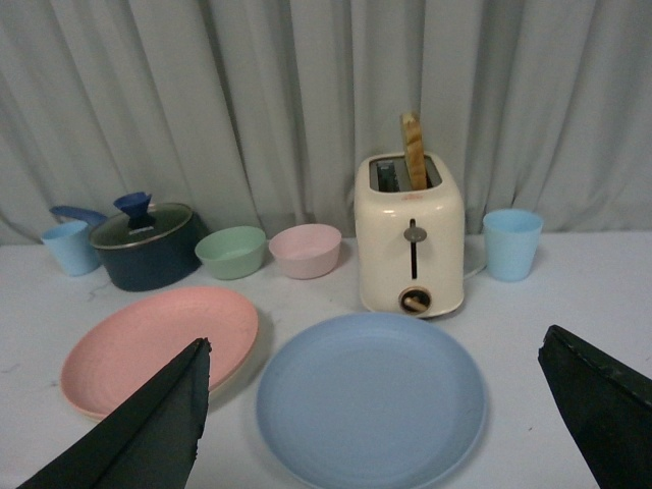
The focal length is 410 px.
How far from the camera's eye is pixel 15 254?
81.4 cm

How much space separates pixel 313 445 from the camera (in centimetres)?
37.2

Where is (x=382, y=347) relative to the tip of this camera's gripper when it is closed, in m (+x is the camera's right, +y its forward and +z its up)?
(0.057, 0.373, -0.092)

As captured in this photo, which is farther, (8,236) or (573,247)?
(8,236)

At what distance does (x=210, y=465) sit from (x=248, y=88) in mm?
497

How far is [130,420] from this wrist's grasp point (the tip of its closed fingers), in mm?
52

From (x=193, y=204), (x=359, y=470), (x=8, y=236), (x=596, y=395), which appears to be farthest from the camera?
(x=8, y=236)

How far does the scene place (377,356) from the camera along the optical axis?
464 millimetres

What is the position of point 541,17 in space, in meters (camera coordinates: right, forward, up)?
(0.266, 0.497, 0.287)

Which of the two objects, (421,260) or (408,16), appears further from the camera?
(408,16)

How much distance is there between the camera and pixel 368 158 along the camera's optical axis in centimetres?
60.1

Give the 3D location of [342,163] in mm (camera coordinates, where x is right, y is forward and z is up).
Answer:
(26, 648, 137)

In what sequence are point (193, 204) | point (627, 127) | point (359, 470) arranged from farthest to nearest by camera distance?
point (193, 204)
point (627, 127)
point (359, 470)

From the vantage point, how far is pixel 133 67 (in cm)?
59.8

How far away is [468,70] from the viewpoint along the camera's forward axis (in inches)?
21.32

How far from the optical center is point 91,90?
0.618 m

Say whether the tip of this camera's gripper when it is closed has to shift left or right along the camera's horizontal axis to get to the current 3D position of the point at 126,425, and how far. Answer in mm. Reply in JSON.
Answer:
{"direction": "left", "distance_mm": 43}

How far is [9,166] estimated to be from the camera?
2.364ft

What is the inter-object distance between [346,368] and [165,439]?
39.1cm

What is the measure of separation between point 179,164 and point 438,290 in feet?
1.542

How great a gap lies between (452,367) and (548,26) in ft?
1.424

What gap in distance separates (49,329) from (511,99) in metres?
0.729

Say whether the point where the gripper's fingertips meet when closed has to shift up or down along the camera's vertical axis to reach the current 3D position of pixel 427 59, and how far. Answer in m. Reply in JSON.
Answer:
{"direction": "up", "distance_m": 0.276}

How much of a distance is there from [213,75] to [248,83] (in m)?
0.055

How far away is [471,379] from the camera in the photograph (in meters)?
0.403

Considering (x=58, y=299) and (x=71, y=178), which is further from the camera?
(x=71, y=178)

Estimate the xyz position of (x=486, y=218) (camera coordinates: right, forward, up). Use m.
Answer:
(0.232, 0.588, 0.045)
